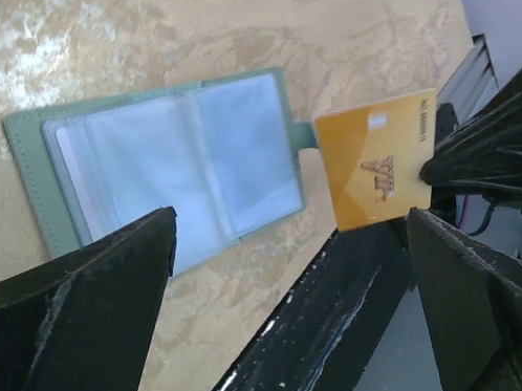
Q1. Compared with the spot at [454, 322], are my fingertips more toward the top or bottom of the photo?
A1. Top.

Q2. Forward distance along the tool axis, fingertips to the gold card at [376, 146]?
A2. 4.7 cm.

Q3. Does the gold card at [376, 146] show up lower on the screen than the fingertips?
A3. No.

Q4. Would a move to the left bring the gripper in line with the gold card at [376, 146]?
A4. No.

